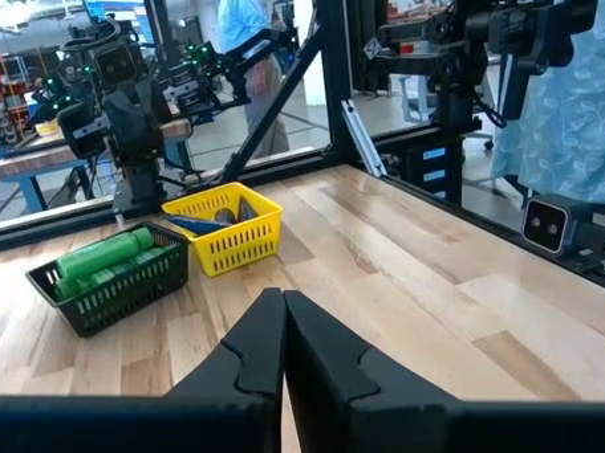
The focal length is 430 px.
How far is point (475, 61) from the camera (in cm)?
76.0
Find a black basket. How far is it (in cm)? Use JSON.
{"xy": [100, 306], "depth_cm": 41.8}
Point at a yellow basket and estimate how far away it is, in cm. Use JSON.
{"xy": [232, 247], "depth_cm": 48.0}
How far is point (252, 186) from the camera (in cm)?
76.5
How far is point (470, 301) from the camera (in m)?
0.367
